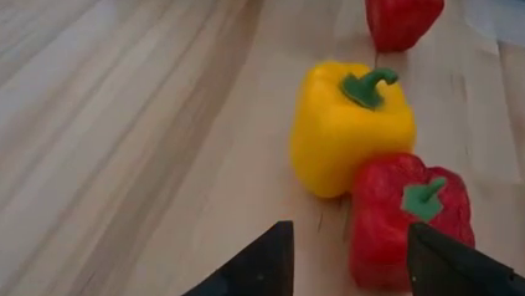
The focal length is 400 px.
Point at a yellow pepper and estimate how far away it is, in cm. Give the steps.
Position in the image: (355, 120)
Edges: (293, 129), (415, 129)
Span in pixels = 415 - 293 = 122 px
Actual span ≈ 7.0 cm
Distance from the camera = focal length · actual span / span in pixels = 400 · 7.0 / 122 = 23.0 cm
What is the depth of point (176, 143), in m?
0.274
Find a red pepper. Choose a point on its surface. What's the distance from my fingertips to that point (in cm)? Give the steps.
Where the fingertips would meet: at (355, 243), depth ≈ 11.0 cm
Red pepper: at (405, 0), depth ≈ 34.5 cm
Forward = object depth - fingertip depth = 34.5 - 11.0 = 23.5 cm
Right of the fingertips ≈ 6.5 cm
Down from the fingertips ≈ -16.7 cm
Total distance = √(forward² + right² + down²) = √(23.5² + 6.5² + (-16.7)²) = 29.6 cm
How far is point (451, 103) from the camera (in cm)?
36.8
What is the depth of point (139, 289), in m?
0.210
